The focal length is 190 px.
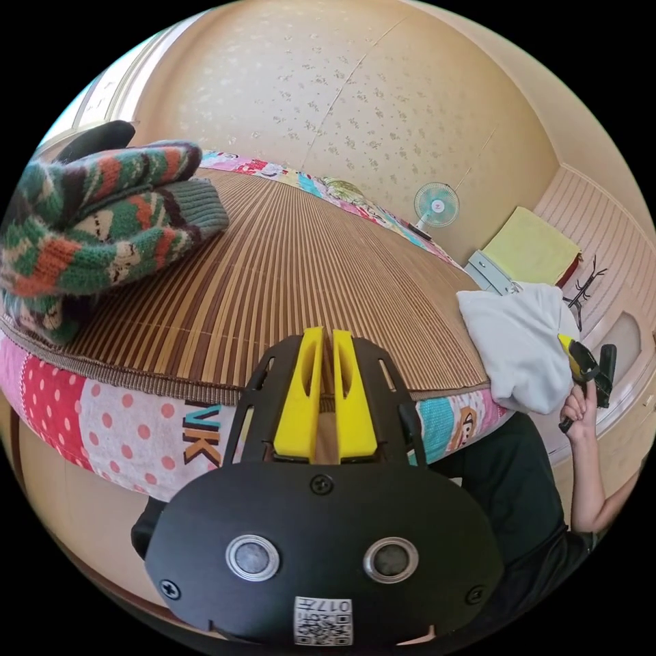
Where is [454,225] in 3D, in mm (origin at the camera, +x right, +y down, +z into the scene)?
(1486, -1328, 1828)

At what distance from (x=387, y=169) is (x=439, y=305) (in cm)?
170.0

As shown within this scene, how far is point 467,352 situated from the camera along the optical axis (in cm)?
36.5

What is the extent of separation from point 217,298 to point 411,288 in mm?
427

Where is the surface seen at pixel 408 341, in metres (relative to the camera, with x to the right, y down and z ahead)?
(0.118, 0.010, 0.280)

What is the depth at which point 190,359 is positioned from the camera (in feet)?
0.403

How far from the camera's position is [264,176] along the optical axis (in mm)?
708

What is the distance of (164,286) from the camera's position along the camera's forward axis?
147 mm

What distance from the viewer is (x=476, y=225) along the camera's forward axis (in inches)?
72.09

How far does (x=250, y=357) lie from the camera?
14.9cm

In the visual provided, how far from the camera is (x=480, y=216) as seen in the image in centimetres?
173.3

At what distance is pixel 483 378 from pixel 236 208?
0.645 m

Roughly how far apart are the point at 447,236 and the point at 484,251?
2.570 ft

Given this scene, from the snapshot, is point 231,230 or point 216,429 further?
point 231,230

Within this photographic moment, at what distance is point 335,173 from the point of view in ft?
4.412

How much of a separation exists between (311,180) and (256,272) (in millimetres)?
1433

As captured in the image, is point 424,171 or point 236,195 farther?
point 424,171

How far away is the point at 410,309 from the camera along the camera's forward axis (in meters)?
0.366

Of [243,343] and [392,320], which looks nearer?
[243,343]

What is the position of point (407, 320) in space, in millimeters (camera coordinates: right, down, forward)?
(135, -25, 326)

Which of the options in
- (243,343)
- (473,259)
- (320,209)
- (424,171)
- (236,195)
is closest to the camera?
(243,343)

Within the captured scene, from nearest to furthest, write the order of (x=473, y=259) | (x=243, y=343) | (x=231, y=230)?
(x=243, y=343) < (x=231, y=230) < (x=473, y=259)

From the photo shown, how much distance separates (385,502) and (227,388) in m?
0.123
